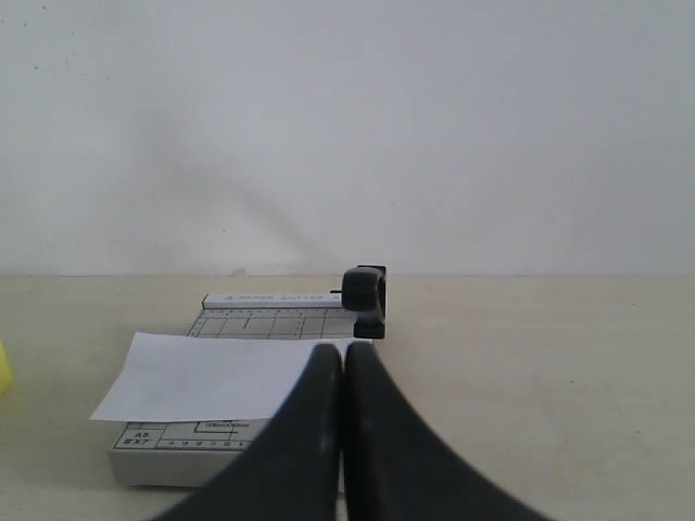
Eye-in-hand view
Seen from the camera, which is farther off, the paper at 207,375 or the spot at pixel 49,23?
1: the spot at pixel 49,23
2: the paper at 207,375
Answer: 1: the spot at pixel 49,23
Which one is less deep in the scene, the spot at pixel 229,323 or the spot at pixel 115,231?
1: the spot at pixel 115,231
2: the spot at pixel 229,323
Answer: 2: the spot at pixel 229,323
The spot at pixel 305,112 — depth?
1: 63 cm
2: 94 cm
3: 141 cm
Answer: 1: 63 cm
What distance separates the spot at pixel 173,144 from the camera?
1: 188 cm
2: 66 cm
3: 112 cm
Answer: 2: 66 cm
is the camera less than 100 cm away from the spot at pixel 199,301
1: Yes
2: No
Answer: 1: Yes
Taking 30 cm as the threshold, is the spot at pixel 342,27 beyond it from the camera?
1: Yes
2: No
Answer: 1: Yes
